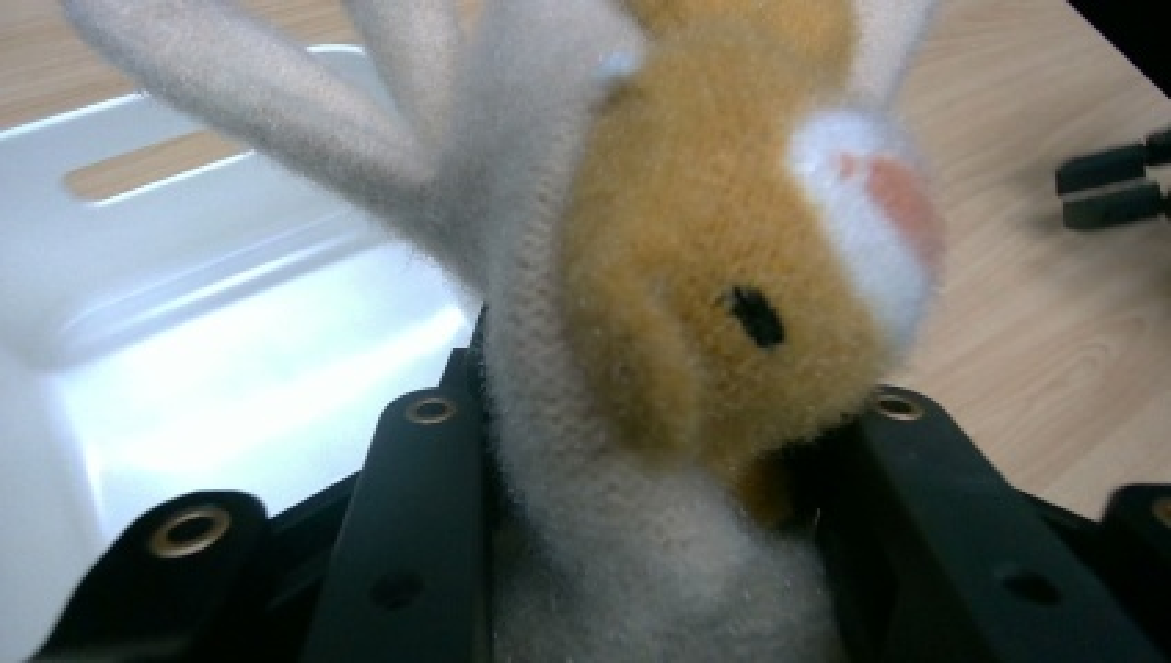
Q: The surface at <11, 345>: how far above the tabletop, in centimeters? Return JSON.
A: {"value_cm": 0.0}
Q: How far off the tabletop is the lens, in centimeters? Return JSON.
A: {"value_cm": 27.7}
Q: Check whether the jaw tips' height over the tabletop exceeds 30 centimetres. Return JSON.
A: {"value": false}
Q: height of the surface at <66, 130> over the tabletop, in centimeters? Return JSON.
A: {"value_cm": 1.9}
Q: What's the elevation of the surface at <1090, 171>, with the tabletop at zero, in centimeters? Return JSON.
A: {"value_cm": 4.1}
